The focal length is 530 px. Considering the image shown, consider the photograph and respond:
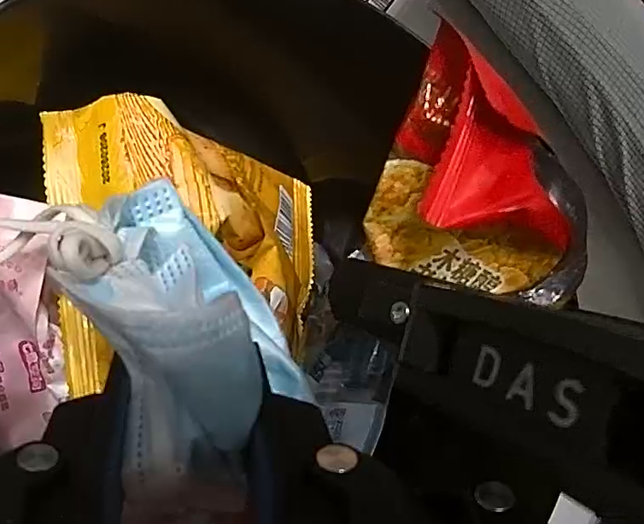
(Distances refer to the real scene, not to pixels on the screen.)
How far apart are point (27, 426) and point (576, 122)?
1.792ft

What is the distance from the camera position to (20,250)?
0.440ft

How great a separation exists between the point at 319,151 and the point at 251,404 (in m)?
0.169

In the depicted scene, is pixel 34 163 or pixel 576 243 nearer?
pixel 576 243

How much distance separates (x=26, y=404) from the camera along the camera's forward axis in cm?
14.2

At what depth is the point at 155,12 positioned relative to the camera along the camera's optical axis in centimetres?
15.5

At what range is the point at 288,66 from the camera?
0.202m

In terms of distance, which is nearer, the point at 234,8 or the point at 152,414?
the point at 152,414

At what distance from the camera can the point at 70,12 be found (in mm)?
130

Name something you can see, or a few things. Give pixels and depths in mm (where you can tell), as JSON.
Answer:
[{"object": "pink packet", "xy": [0, 312], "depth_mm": 138}, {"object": "crumpled blue face mask", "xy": [195, 303], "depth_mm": 104}, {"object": "grey sofa", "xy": [588, 64], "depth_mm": 444}, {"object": "yellow snack wrapper", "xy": [169, 167]}]

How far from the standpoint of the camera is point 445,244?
0.132m

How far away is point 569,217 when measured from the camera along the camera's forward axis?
11.1 cm

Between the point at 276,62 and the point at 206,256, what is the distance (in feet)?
0.371

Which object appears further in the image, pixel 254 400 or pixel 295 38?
pixel 295 38

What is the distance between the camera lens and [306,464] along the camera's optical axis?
3.24 inches

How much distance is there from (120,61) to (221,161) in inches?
2.06

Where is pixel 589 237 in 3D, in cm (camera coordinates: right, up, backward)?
(34.7, 2.5, -61.0)

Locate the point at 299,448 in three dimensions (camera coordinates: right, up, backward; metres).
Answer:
(-0.003, -0.033, -0.089)
